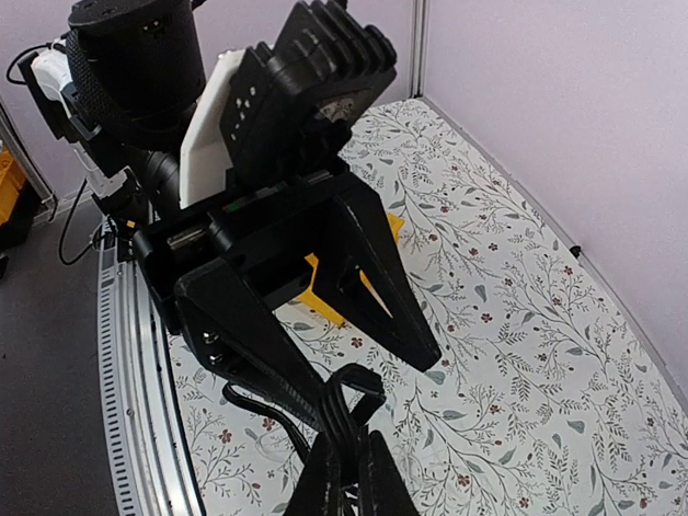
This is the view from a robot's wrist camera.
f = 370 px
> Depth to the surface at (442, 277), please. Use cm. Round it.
58
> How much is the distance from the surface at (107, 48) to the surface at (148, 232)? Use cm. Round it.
8
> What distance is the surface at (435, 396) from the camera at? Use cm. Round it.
47
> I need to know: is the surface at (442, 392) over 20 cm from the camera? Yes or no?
yes
